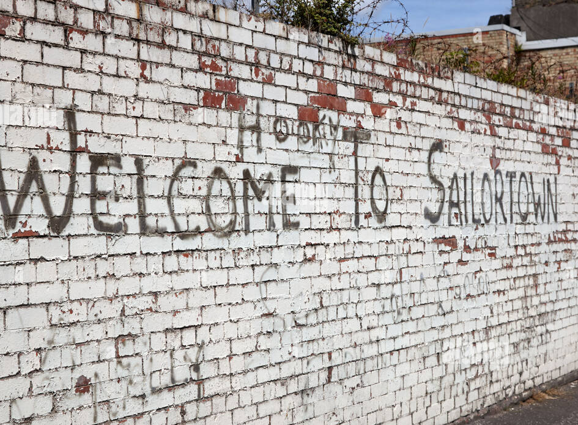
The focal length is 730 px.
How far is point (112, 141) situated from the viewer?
408cm

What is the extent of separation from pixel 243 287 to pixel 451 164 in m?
2.98

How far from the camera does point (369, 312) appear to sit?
5.92 m

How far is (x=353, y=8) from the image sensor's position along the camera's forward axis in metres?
6.00

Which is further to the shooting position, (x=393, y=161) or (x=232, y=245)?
(x=393, y=161)

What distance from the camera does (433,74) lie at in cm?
683

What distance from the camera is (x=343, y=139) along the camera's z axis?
572cm

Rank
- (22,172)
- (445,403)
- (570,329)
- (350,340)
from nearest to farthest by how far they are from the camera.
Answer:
1. (22,172)
2. (350,340)
3. (445,403)
4. (570,329)

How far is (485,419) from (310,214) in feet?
10.9

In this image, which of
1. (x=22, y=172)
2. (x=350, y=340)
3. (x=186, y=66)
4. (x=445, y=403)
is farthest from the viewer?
(x=445, y=403)

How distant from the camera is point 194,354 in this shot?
4.48 metres

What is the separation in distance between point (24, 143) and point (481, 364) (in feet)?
17.1

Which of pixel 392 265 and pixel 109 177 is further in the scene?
pixel 392 265

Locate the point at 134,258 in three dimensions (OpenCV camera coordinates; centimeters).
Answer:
(-87, 26, 416)

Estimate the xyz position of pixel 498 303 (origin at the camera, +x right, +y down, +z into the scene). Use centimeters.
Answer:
(219, 95, 766)

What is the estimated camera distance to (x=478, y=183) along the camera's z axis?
7.38 metres

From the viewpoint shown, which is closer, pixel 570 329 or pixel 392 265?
pixel 392 265

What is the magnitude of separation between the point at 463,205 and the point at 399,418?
2200mm

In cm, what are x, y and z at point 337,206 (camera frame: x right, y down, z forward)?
(38, -5, 565)

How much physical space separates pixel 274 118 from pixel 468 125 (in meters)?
2.89

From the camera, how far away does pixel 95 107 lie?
401cm

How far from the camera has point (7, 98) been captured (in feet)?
11.9

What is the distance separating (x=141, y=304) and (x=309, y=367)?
1614 mm
